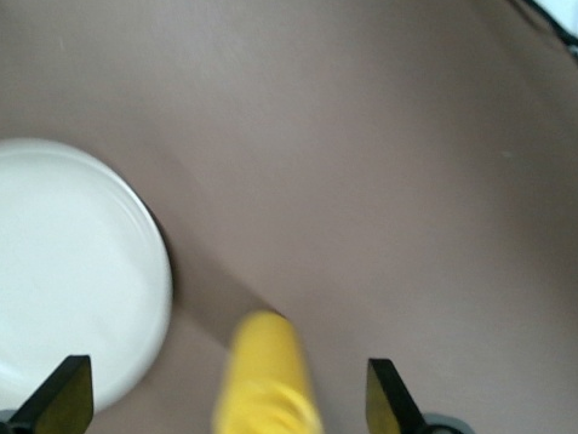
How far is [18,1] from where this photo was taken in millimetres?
336

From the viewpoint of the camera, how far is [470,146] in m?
0.356

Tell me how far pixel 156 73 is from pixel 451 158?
0.230m

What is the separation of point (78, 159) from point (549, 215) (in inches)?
13.96

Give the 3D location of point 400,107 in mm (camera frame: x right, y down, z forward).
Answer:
(83, -82, 352)

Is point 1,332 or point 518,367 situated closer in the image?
point 1,332

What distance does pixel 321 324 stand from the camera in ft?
1.178

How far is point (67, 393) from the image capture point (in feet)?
0.425

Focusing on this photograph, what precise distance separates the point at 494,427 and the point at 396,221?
175mm

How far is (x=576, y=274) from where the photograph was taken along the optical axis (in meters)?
0.365

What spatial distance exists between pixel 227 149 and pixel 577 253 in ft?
0.904

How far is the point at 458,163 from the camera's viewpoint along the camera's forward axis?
356 mm

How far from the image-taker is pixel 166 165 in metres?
0.348

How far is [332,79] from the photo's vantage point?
349 mm

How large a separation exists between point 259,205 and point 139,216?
3.45 inches

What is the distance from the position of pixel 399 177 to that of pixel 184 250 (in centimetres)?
17.0

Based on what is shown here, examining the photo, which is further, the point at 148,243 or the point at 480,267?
the point at 480,267

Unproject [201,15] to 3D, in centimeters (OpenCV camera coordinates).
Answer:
(-6.5, -15.2, 34.2)

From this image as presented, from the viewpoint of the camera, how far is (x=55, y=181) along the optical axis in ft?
1.077

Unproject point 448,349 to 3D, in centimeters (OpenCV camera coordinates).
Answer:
(12.1, 10.0, 36.4)
